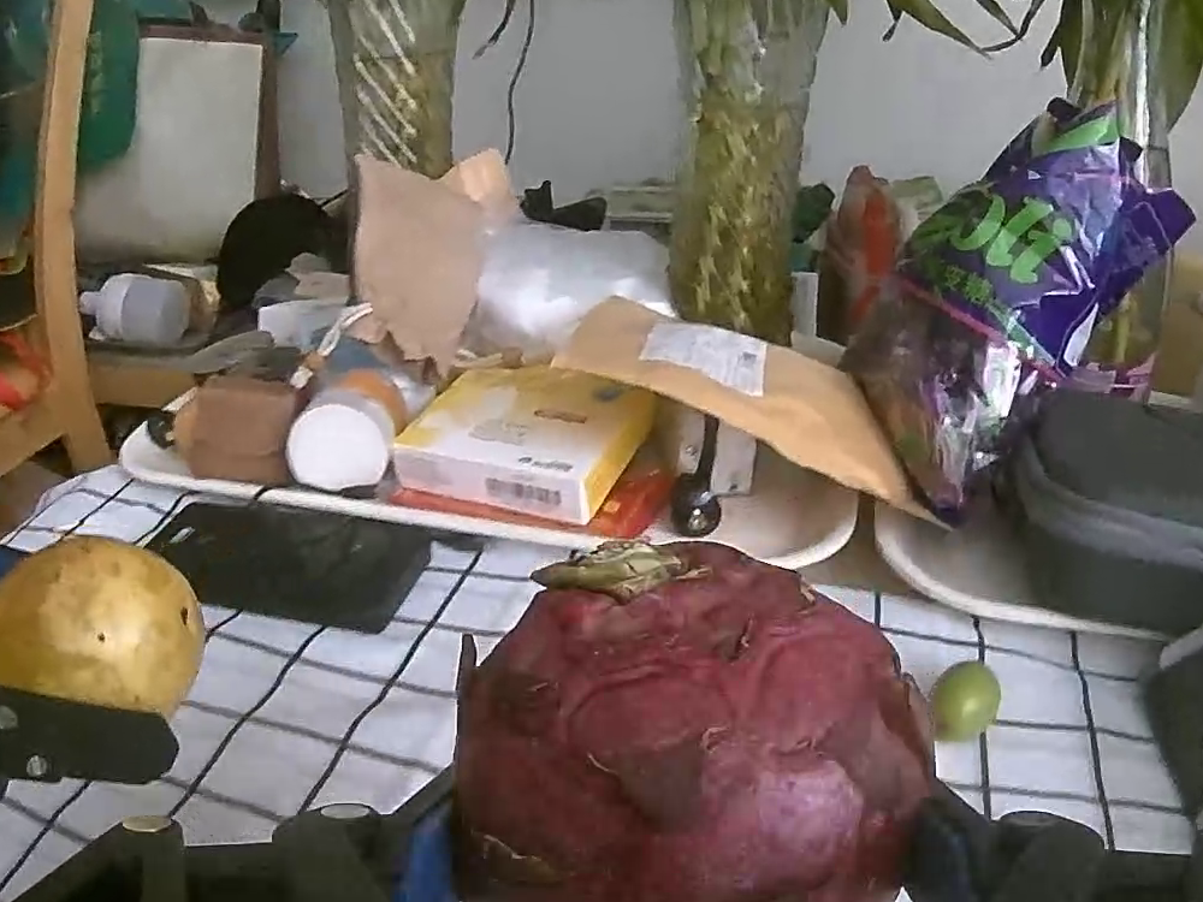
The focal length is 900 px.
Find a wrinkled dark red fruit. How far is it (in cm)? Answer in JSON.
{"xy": [693, 790], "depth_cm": 9.5}
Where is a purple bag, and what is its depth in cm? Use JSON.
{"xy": [1013, 285], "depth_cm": 39.0}
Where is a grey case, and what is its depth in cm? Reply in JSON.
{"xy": [1169, 490], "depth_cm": 33.8}
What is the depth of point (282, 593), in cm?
37.6
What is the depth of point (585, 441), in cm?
43.8
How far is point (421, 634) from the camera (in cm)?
36.8
